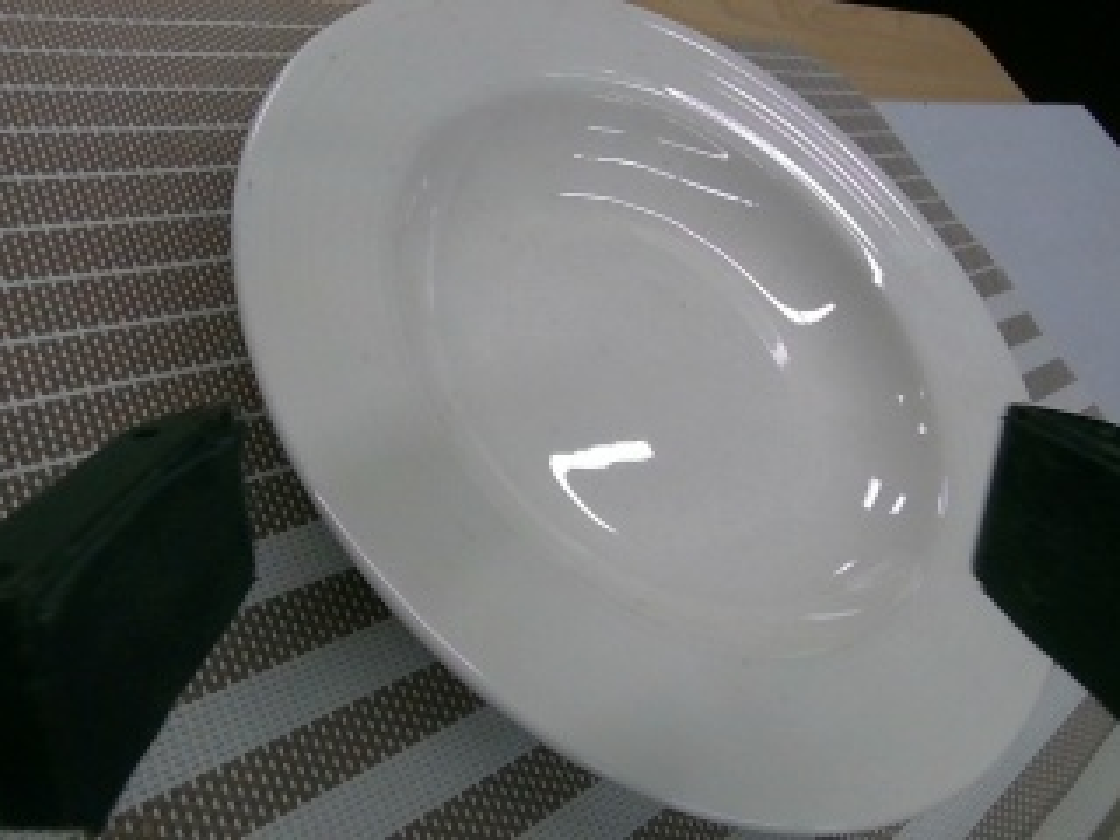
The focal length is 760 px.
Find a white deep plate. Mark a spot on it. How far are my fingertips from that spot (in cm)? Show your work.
Where the fingertips would meet: pixel (599, 433), depth ~ 11.2 cm
White deep plate: pixel (638, 372), depth ~ 19.8 cm
Ahead = object depth - fingertip depth = 19.8 - 11.2 = 8.6 cm
Right of the fingertips ~ 1.8 cm
Down from the fingertips ~ -1.4 cm
Distance = sqrt(ahead**2 + right**2 + down**2) = sqrt(8.6**2 + 1.8**2 + (-1.4)**2) = 8.9 cm
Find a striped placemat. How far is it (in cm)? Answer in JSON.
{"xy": [19, 131], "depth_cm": 16.2}
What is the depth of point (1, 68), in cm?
16.8
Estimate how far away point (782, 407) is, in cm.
21.4
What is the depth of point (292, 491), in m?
0.15
